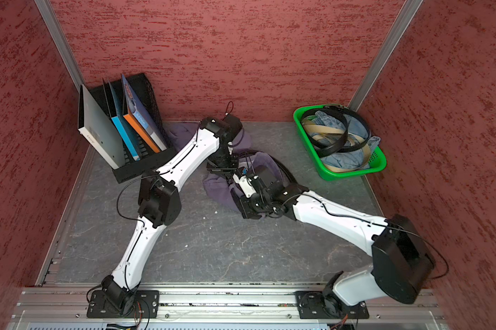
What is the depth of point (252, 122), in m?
1.243
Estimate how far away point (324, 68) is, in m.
1.041
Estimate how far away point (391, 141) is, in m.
0.966
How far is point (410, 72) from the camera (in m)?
0.864
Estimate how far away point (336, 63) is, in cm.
102.2
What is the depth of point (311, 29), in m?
0.914
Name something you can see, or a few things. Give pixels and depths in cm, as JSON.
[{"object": "cyan folder", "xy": [116, 113], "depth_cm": 83.1}, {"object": "orange folder", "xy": [136, 128], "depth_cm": 89.4}, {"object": "blue denim jeans", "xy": [350, 133], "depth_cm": 103.3}, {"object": "black perforated file rack", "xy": [138, 133], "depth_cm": 91.4}, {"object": "tan woven belt", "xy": [310, 125], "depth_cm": 114.3}, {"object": "blue white folder", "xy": [145, 112], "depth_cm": 112.7}]
